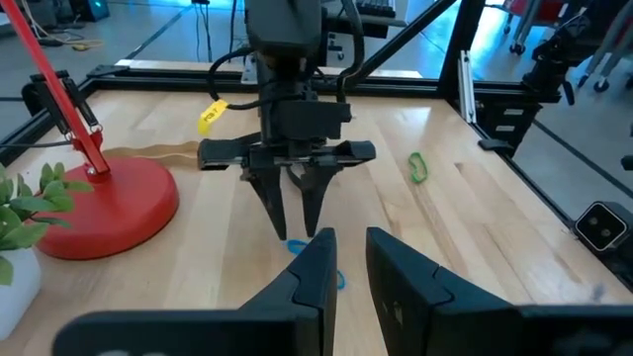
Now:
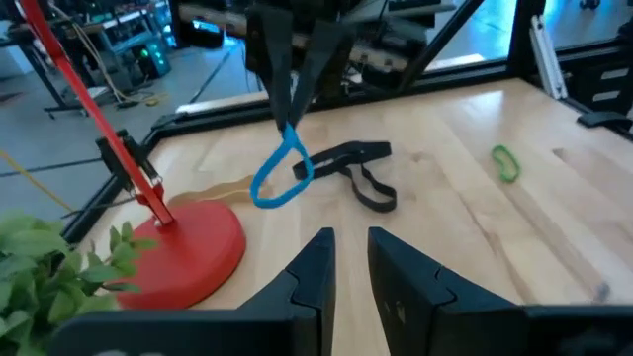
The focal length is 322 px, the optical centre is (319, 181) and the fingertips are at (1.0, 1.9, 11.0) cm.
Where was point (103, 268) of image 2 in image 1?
[34, 200]
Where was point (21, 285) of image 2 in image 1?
out of view
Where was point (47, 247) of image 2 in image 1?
out of view
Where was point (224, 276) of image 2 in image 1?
[153, 231]
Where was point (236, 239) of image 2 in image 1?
[170, 199]
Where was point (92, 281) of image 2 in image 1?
[23, 208]
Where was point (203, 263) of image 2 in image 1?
[134, 215]
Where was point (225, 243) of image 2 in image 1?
[158, 200]
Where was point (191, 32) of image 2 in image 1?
out of view
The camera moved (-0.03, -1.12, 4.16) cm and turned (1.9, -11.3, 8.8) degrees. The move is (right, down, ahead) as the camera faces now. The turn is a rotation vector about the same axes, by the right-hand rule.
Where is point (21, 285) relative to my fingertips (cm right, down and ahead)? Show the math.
Match in image 1: out of view, so can't triangulate
Estimated depth: about 18.4 cm
Right of the camera: about -17.3 cm
Down from the camera: about 6.0 cm
Offset = (right, down, depth) - fingertips = (-17.3, 6.0, 18.4) - (1.0, 1.9, 11.0) = (-18.3, 4.1, 7.4) cm
If I closed now, would that point be between the fingertips? no
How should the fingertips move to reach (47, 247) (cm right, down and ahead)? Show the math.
Match in image 1: out of view, so can't triangulate
Estimated depth: about 18.6 cm
Right of the camera: about -15.9 cm
Down from the camera: about 3.9 cm
Offset = (right, down, depth) - fingertips = (-15.9, 3.9, 18.6) - (1.0, 1.9, 11.0) = (-16.9, 2.0, 7.6) cm
If I closed now, would that point be between the fingertips? no
